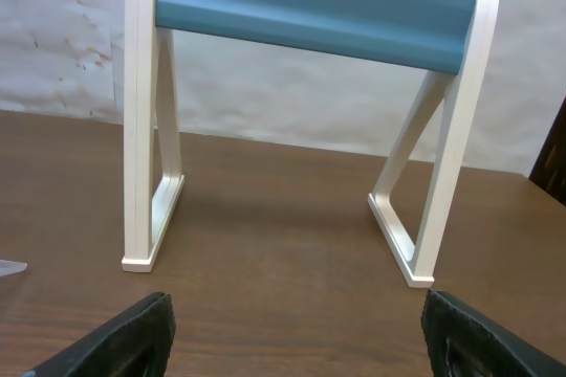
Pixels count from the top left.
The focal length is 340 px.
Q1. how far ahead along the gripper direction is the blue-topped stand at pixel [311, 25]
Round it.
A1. 24cm.

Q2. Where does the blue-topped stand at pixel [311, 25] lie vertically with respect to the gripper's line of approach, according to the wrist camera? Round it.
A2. Up: 6cm.

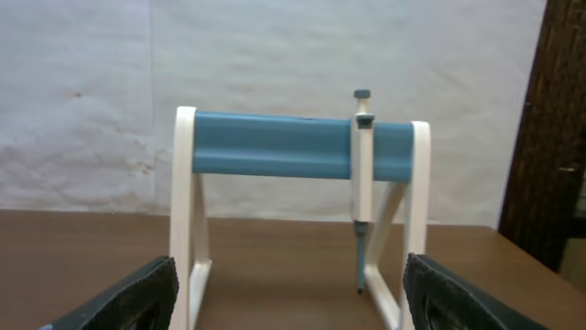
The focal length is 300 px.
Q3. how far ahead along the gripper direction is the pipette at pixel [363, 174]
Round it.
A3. 22cm.

